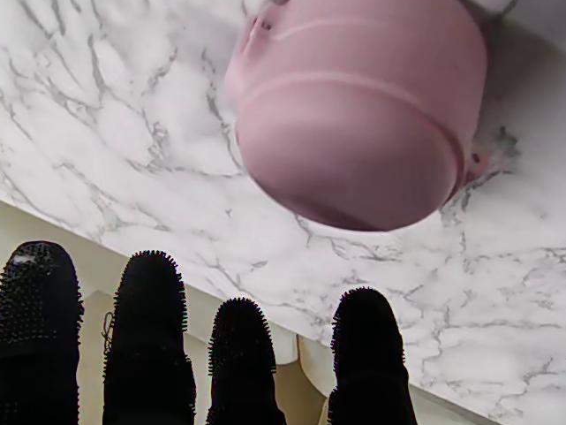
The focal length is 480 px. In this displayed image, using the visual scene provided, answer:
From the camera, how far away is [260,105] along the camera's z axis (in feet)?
0.399

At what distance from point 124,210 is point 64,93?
117mm

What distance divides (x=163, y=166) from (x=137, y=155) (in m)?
0.015

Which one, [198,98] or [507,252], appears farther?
[507,252]

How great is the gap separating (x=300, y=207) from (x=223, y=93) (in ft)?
0.216

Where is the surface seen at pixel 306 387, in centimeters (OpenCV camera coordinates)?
(2.8, 21.2, 58.6)

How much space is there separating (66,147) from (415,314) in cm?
23.8

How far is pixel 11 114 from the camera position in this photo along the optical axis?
253mm

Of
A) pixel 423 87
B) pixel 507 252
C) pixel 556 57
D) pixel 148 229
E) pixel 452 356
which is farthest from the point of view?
pixel 452 356

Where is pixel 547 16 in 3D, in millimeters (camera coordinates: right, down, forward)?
(65, -48, 124)

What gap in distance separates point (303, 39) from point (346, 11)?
0.012 m

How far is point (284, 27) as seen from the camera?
12.5 centimetres

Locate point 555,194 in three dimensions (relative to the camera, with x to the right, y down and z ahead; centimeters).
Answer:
(9.8, -0.6, 18.0)

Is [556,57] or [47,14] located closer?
[556,57]

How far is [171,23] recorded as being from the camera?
0.162 m

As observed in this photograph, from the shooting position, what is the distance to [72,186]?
31.2 cm

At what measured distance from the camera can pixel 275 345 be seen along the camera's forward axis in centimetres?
56.5

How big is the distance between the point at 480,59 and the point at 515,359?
263mm

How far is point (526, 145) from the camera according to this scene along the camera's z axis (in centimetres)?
16.4

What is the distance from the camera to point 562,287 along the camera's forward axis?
0.234 meters

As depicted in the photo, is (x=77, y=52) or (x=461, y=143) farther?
(x=77, y=52)

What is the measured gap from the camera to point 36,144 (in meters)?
0.274

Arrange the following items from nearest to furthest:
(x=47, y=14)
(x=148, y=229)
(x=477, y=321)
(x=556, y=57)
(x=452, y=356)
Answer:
(x=556, y=57)
(x=47, y=14)
(x=477, y=321)
(x=148, y=229)
(x=452, y=356)
